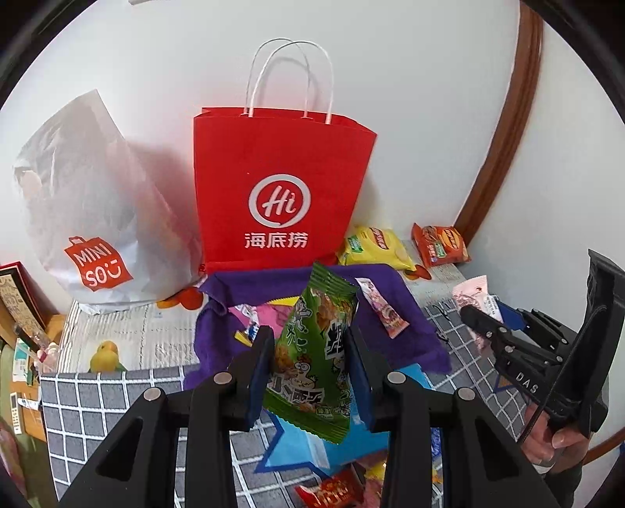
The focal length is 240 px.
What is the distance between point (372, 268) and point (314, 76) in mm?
353

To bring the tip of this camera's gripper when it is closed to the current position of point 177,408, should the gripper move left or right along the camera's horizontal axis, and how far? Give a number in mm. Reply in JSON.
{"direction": "left", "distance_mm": 43}

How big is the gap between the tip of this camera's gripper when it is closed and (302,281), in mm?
274

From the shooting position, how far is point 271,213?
324 millimetres

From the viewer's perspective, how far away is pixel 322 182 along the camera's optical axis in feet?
1.00

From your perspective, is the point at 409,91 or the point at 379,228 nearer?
the point at 409,91

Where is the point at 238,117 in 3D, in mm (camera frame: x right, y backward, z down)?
(-76, -217, -170)

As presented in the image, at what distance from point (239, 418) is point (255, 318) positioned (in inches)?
8.61

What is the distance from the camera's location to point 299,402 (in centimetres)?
10.0

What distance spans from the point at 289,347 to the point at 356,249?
37.0 centimetres

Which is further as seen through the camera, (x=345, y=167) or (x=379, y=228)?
(x=379, y=228)

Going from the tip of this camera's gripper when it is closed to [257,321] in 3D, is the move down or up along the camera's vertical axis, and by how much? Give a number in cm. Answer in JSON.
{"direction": "down", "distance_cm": 2.4}

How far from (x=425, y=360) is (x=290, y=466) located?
232 millimetres

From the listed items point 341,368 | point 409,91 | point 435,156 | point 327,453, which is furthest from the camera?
point 435,156

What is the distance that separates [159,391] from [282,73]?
1.286 feet

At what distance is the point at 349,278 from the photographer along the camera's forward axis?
1.385ft

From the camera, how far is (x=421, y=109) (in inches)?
14.00

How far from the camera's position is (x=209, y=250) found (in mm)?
340

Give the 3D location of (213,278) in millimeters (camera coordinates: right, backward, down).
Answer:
(-143, -347, 11)

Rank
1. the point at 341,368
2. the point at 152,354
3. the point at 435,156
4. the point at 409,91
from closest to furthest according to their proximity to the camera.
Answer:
the point at 341,368
the point at 152,354
the point at 409,91
the point at 435,156

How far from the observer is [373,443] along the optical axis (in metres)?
0.19

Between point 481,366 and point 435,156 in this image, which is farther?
point 435,156

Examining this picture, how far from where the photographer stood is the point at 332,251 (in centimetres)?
39.8

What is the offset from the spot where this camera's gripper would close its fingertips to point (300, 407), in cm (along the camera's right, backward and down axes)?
(-0.3, 3.1, 2.9)

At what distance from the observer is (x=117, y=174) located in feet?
0.61

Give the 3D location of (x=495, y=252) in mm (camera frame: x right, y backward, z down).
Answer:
(539, -534, -55)

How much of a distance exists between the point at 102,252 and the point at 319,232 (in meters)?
0.32
